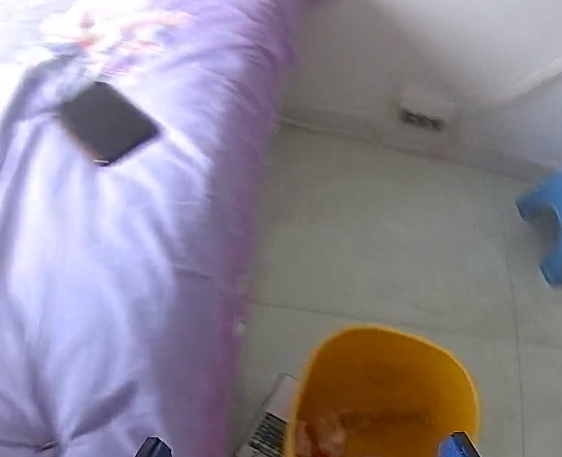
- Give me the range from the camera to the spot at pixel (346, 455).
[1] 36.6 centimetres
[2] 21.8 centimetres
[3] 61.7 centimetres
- 3
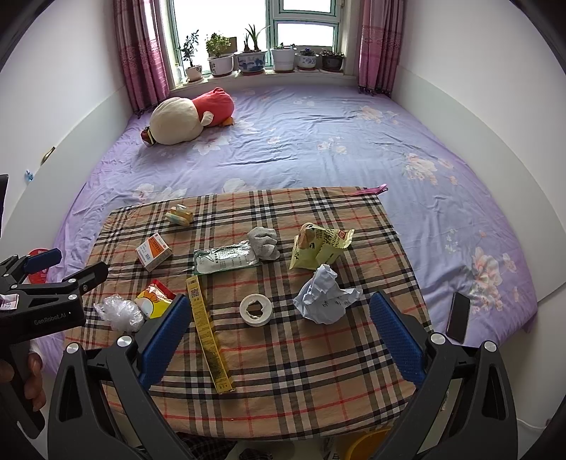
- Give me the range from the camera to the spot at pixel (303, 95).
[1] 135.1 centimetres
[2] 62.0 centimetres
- 1
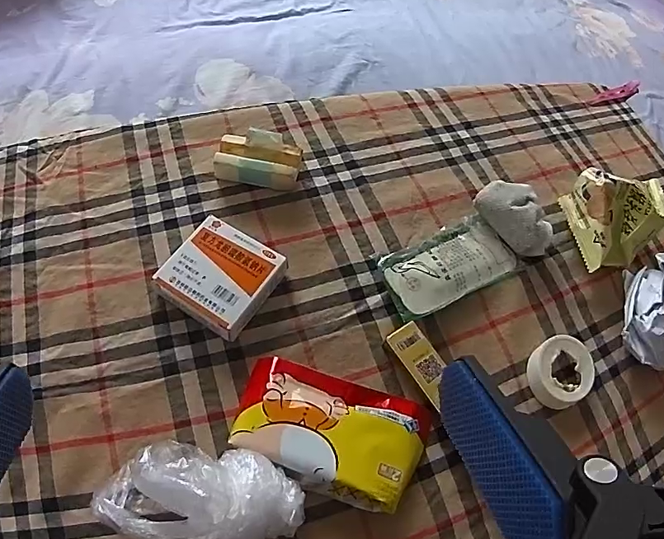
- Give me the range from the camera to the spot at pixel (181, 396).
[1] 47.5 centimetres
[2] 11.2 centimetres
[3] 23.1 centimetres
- 3
